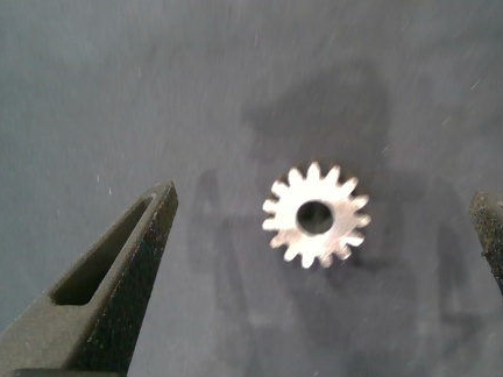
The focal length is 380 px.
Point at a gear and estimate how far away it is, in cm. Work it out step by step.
Location: (317, 220)
Edges: (278, 180), (350, 246)
Span in the image = √((350 − 278)² + (246 − 180)²) = 98 px
Actual span ≈ 3.9 cm
Depth = focal length × actual span / span in the image = 380 × 3.9 / 98 = 15.1 cm
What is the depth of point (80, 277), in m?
0.083
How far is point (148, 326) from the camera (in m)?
0.194
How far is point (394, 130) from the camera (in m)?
0.163
